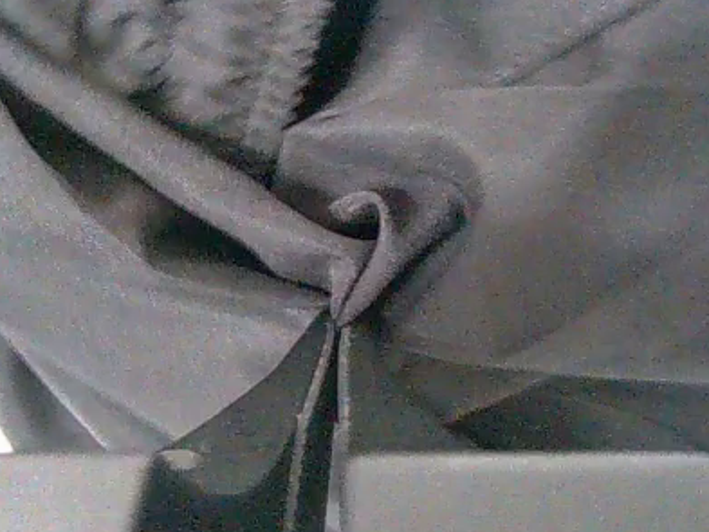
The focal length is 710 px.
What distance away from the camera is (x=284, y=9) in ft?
0.47

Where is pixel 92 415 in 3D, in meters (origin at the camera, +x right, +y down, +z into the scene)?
(-0.065, 0.037, 0.178)

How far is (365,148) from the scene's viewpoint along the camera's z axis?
141mm

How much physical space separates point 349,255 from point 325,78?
0.04 metres

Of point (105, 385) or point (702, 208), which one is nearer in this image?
point (702, 208)

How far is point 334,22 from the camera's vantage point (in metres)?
0.15

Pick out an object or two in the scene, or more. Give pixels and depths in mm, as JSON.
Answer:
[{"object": "trousers", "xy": [569, 163], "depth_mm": 128}]

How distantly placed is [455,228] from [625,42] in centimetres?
4.6

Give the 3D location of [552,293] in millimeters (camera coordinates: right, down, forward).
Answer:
(37, 5, 133)

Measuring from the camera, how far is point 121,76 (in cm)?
15.6

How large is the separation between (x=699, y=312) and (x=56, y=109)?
5.45 inches

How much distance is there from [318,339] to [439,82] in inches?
2.20

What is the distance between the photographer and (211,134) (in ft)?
0.51

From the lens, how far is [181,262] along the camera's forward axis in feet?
0.51

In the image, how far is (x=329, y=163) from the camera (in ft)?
0.48

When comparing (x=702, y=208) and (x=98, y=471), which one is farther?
(x=702, y=208)

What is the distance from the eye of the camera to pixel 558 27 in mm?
128
